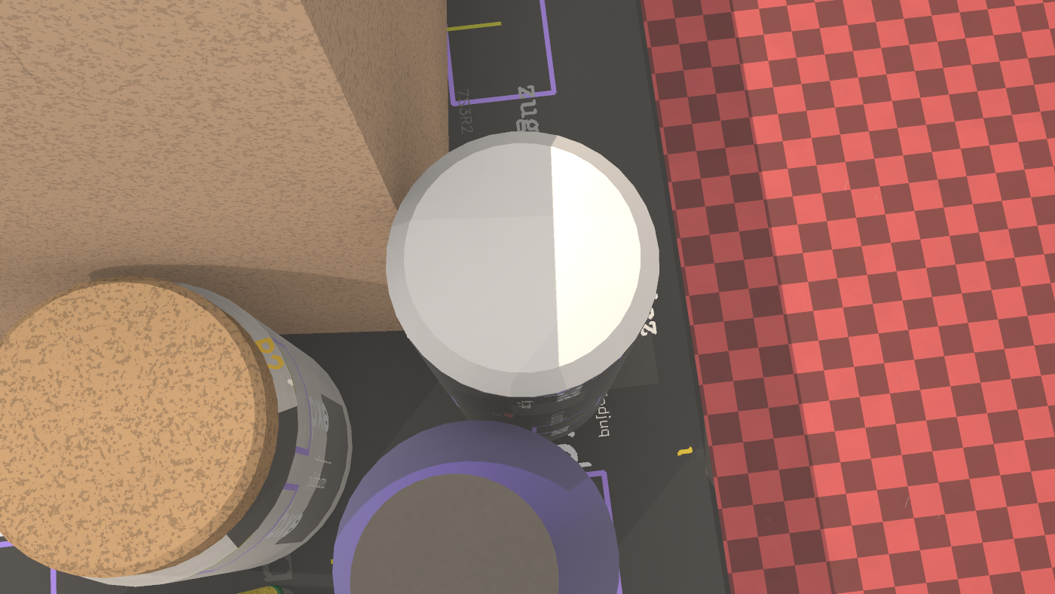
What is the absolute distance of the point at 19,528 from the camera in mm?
220

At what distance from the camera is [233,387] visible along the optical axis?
0.741 ft

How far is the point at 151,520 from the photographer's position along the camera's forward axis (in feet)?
0.721

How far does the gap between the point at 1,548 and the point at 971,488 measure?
3.469ft

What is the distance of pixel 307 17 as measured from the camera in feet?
0.408

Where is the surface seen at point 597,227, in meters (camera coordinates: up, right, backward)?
(0.013, 0.013, -0.196)

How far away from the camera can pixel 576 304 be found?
19.3cm

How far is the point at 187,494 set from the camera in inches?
8.70

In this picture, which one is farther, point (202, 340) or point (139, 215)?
point (202, 340)

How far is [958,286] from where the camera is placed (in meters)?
1.184

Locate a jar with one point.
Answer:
(162, 435)

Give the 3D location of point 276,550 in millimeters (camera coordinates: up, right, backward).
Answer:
(-70, -69, -283)

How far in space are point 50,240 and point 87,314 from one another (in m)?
0.021

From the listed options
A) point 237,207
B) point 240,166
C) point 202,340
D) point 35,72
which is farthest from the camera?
point 202,340

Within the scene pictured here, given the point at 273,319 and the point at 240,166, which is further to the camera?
the point at 273,319

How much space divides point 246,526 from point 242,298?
66 millimetres

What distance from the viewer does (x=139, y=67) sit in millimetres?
136

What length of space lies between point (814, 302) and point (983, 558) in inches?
13.01
